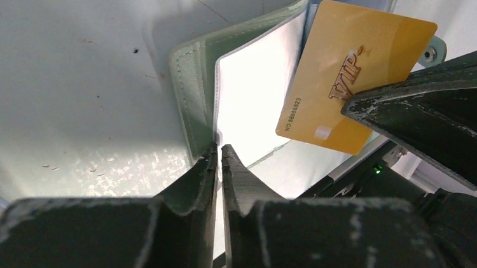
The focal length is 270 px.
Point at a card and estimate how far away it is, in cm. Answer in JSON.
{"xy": [367, 42], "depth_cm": 13.4}
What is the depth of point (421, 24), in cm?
12.6
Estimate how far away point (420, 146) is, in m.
0.146
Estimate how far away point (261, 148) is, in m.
0.181
